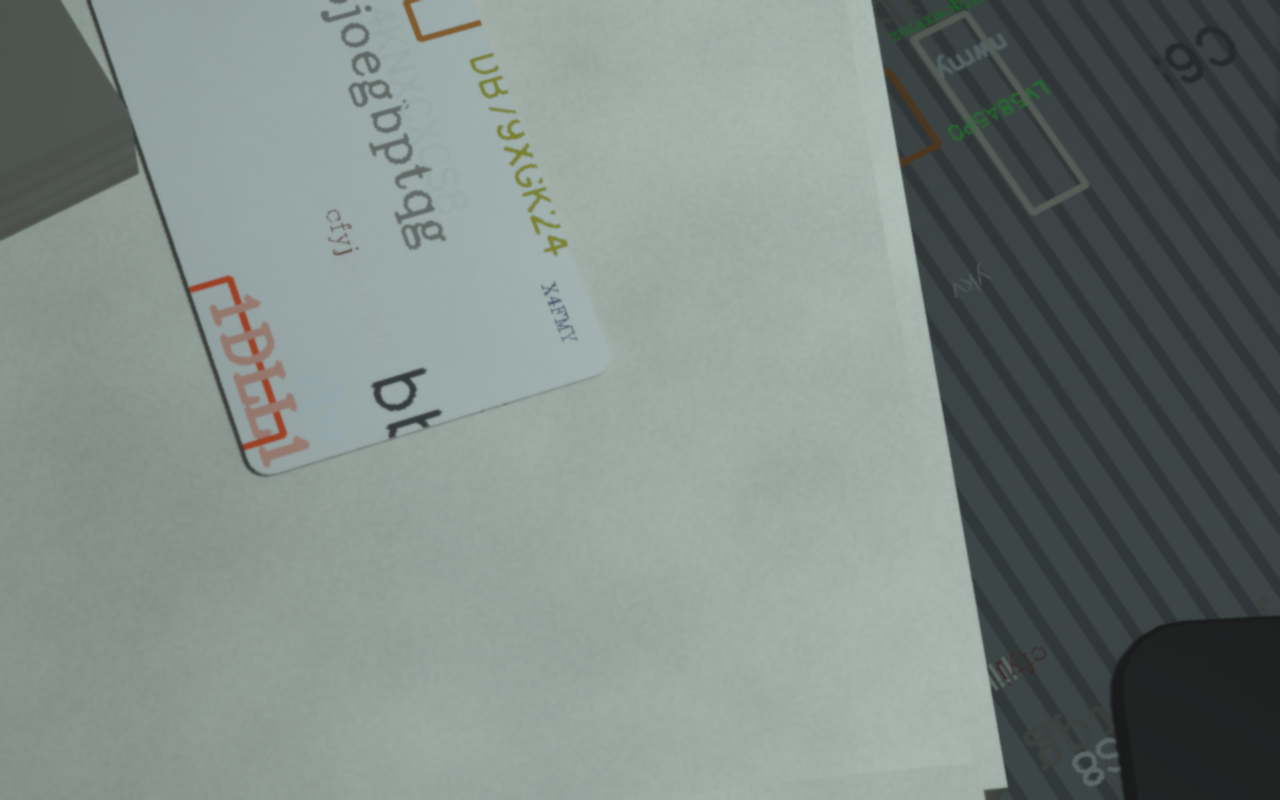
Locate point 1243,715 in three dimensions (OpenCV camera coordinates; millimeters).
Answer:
(194, 101, 999)

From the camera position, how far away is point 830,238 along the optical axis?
18.01 inches

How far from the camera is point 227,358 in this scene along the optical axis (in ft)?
1.449

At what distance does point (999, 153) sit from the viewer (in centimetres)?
108.3

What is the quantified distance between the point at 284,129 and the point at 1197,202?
2.206 ft

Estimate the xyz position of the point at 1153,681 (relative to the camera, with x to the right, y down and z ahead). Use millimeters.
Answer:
(165, 91, 1001)

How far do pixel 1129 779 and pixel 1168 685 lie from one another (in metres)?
0.034

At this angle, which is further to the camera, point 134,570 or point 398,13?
point 398,13

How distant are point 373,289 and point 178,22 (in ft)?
0.171

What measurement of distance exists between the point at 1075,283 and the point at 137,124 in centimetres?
65.0

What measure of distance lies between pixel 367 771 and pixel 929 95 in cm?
70.1

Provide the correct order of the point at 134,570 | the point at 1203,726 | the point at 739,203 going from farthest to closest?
1. the point at 1203,726
2. the point at 739,203
3. the point at 134,570

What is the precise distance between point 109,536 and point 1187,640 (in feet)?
2.072

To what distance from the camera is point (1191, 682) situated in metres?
1.002

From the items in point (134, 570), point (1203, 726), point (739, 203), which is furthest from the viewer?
point (1203, 726)

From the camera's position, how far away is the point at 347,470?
0.438m

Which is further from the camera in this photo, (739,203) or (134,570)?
(739,203)

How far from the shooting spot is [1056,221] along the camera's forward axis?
107.4 cm

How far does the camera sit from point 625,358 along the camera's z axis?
44.7 cm

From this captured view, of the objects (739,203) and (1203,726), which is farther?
(1203,726)

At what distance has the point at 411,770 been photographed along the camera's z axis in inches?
16.59

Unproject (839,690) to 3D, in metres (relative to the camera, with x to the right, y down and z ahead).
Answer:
(0.028, 0.040, 0.431)

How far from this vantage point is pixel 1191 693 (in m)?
1.001
